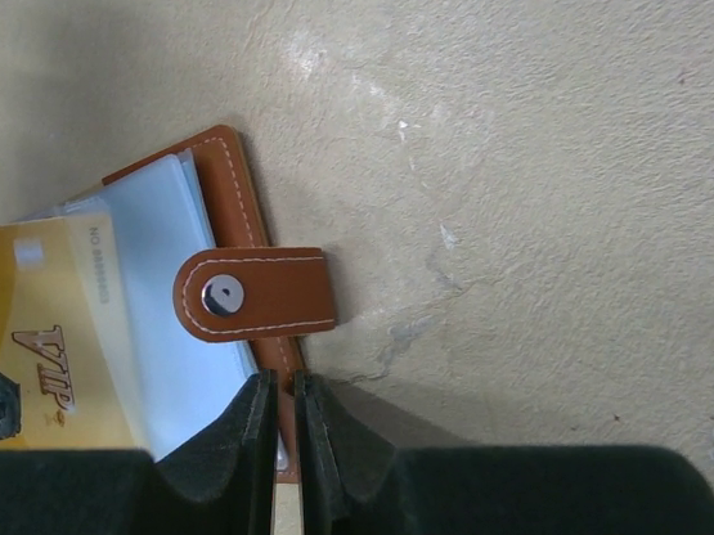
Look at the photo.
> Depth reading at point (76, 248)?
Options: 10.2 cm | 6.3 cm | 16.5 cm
16.5 cm
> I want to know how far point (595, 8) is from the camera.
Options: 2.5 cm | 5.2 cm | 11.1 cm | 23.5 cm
11.1 cm
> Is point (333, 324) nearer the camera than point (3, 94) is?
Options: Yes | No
Yes
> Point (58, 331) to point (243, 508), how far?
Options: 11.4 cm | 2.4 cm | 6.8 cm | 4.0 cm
11.4 cm
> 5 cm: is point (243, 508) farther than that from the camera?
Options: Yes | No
Yes
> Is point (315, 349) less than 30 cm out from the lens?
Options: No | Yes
Yes
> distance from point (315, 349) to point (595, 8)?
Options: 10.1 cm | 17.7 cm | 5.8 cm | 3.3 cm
10.1 cm
